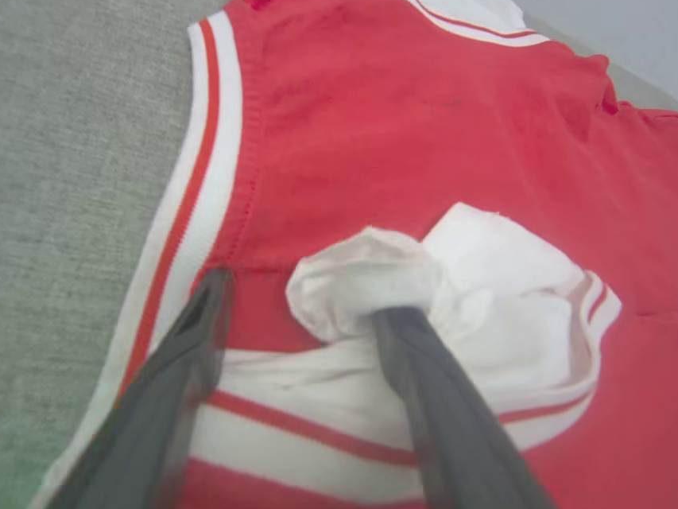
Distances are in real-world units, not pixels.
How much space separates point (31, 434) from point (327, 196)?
97 mm

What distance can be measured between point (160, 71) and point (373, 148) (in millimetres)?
77

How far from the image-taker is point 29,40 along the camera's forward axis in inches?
4.42

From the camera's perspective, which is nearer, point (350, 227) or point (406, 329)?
point (406, 329)

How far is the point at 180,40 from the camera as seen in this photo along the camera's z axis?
0.444 feet

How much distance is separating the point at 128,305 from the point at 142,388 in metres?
0.03

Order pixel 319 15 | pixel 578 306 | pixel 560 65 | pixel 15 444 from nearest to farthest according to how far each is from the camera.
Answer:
1. pixel 15 444
2. pixel 578 306
3. pixel 319 15
4. pixel 560 65

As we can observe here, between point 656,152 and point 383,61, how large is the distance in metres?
0.19

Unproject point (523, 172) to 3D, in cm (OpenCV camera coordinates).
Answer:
(8.0, -3.6, 17.3)

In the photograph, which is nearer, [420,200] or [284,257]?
[284,257]

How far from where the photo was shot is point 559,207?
174 mm

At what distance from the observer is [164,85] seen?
0.12 metres

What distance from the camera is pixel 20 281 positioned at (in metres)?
0.09

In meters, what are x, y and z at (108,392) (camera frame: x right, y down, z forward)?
(-0.052, 0.031, 0.085)

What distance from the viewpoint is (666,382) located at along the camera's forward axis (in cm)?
15.1

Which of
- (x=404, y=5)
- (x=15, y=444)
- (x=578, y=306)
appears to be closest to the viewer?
(x=15, y=444)

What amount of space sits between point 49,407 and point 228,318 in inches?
1.65

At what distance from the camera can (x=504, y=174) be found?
0.16 m

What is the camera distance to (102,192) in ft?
0.34

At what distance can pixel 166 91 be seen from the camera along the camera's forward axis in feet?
0.41

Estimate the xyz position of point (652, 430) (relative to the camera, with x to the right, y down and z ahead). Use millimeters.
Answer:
(110, 62, 139)

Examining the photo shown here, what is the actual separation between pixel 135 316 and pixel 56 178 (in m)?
0.04

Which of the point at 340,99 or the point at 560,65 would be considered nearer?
the point at 340,99
